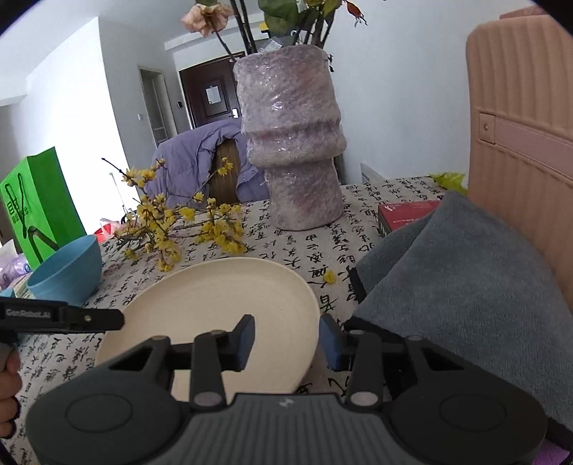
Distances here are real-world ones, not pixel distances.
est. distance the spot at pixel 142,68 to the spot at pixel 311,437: 389.9cm
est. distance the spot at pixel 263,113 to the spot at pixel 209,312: 22.7cm
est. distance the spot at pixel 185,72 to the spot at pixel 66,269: 479.3cm
